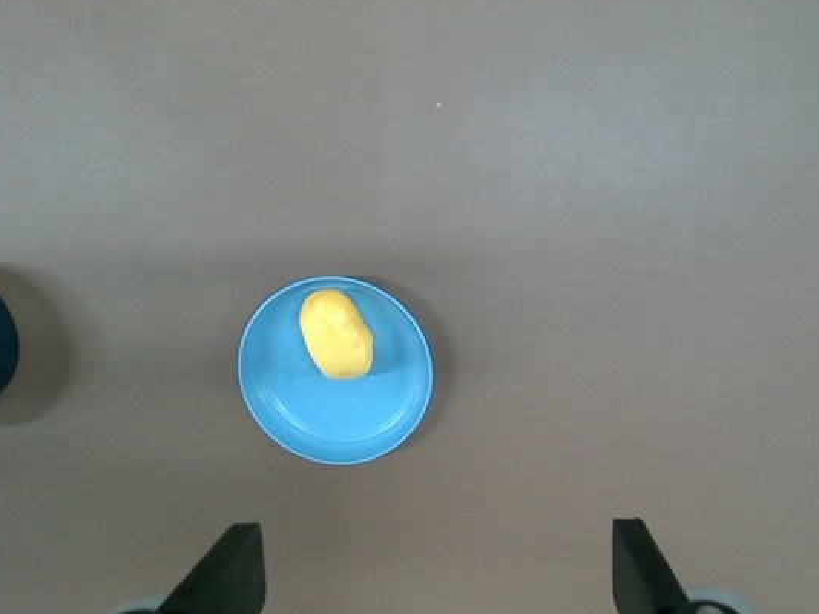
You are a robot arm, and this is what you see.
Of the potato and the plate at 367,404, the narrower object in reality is the potato.
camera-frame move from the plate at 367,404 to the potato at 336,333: 1.7 cm to the left, 7.6 cm up and 6.4 cm back
